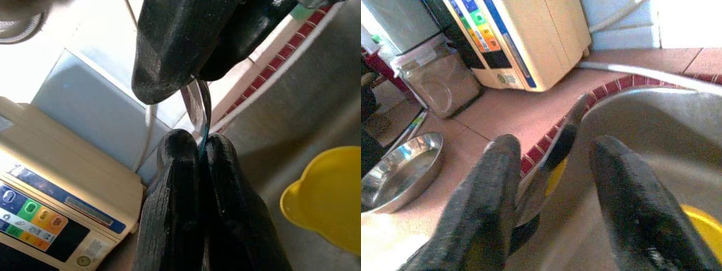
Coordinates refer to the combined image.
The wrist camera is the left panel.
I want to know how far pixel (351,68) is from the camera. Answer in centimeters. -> 31.7cm
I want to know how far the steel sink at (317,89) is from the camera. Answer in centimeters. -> 32.8cm
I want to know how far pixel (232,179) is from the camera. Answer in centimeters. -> 6.7cm
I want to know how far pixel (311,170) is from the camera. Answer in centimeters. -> 25.5cm
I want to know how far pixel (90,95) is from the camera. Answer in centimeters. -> 42.9cm
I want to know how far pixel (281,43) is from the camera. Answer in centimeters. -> 35.5cm
